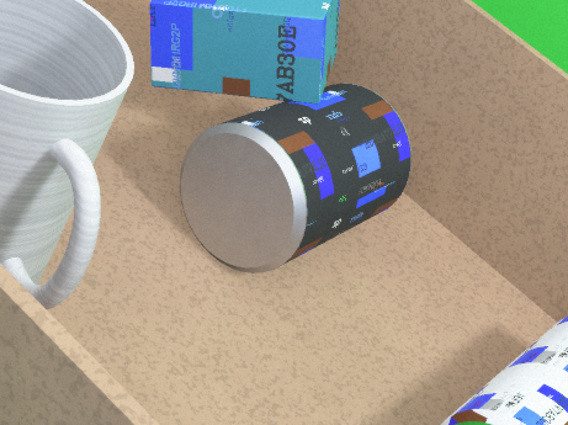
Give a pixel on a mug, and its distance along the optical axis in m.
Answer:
(1, 129), 0.440 m

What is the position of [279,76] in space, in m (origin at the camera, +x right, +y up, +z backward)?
(-0.002, 0.067, -0.603)

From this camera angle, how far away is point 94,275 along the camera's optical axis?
0.551 metres

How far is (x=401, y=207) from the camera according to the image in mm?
714

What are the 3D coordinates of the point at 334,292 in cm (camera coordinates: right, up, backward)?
(2.6, -4.1, -62.2)

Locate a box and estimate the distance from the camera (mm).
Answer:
[245, 30], 593 mm

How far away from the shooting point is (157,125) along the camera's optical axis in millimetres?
666

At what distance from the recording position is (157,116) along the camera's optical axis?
67.2cm

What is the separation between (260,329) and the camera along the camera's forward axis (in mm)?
574

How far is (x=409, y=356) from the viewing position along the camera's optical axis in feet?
2.001

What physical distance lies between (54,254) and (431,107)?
0.255 metres

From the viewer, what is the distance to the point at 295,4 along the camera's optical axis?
1.960 feet

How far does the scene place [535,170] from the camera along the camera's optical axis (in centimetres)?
67.7

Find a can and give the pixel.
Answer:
(293, 176)

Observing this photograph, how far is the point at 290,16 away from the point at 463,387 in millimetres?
202
